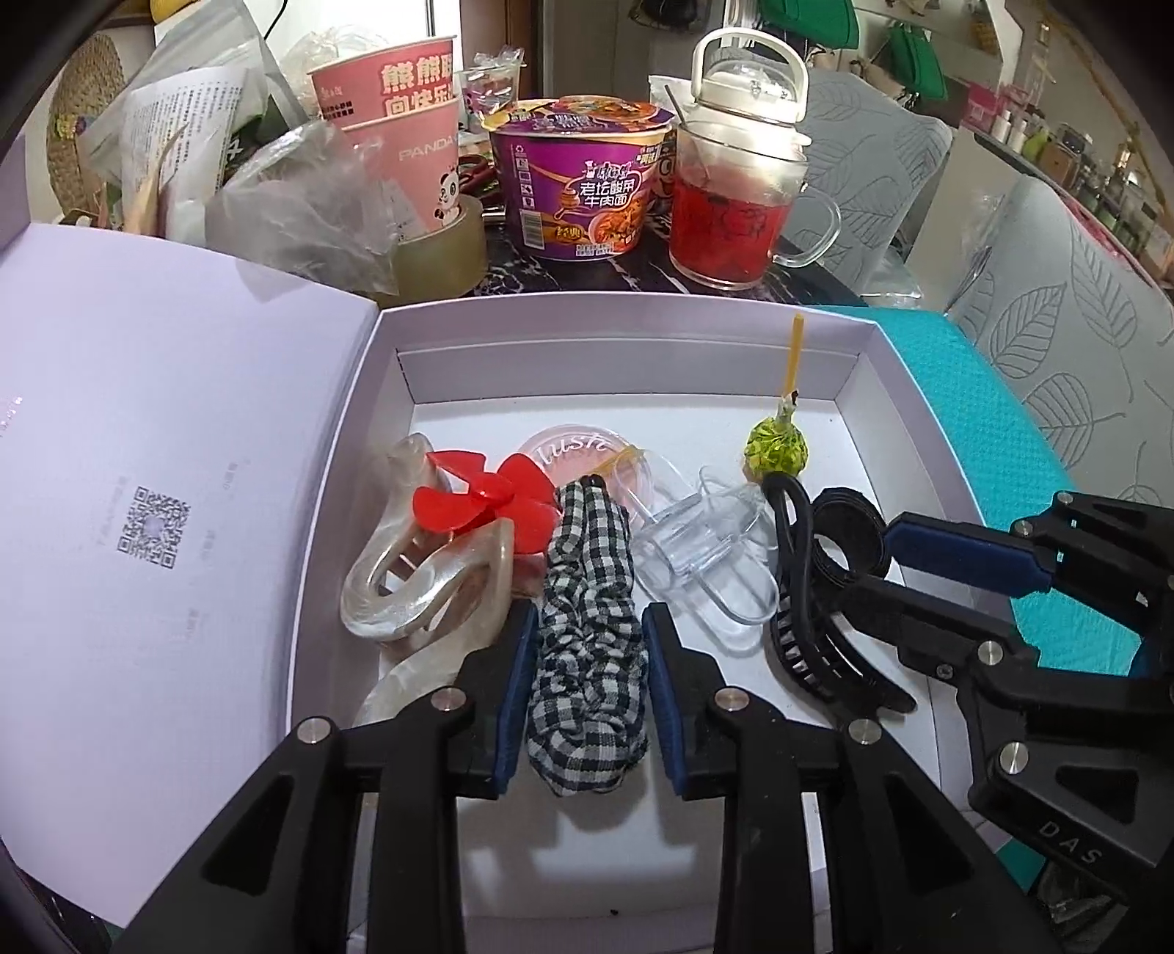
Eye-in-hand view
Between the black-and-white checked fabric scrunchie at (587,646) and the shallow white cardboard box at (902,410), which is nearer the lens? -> The black-and-white checked fabric scrunchie is nearer the lens.
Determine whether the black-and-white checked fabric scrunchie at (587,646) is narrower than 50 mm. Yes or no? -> yes
